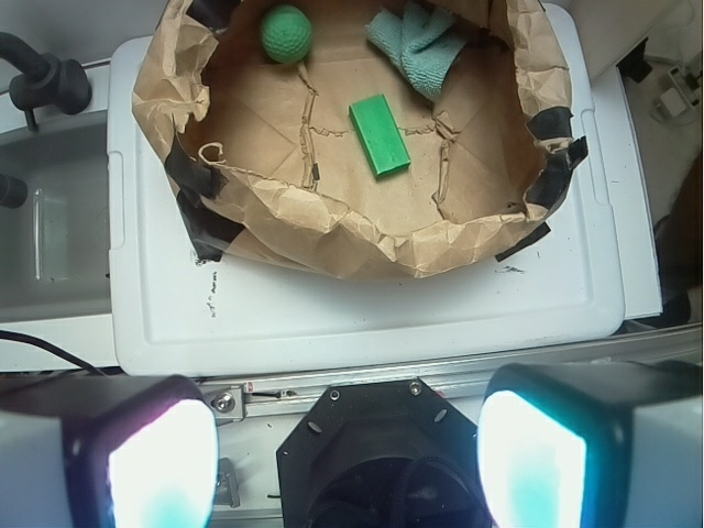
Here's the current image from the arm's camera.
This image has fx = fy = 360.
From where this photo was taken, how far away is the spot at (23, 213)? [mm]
That's 329 millimetres.
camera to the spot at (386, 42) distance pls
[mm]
The camera is 288 millimetres from the spot at (386, 42).
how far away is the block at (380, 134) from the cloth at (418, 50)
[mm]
About 73 millimetres, straight-line.
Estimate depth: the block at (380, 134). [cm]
29.4 centimetres.
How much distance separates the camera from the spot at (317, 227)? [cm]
18.5 centimetres, roughly.
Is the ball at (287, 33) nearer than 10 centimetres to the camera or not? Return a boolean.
False
